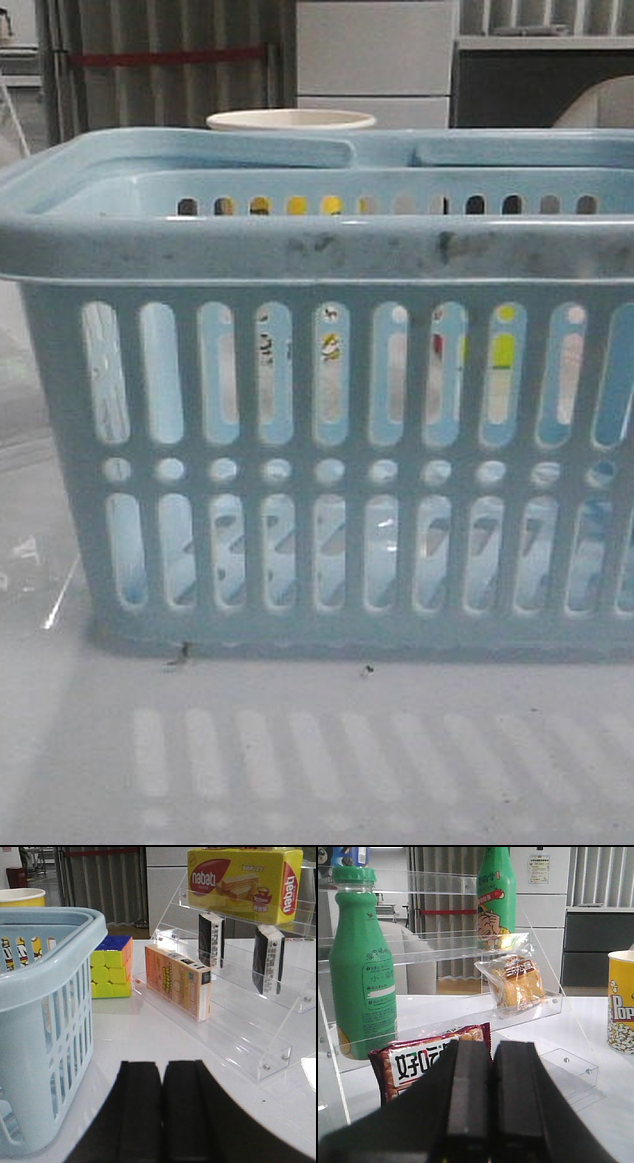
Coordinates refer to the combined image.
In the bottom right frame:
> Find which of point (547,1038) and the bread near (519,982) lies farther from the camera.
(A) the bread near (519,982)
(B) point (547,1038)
(B)
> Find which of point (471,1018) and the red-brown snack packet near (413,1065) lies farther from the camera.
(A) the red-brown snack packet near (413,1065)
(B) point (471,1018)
(B)
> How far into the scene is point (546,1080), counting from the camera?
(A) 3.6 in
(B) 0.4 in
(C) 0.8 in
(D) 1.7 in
(A)
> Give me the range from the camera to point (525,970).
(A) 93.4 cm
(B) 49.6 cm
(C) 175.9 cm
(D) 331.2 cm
(B)
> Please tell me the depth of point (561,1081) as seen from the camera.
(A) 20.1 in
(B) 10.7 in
(A)
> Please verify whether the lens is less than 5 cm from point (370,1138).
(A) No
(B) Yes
(A)
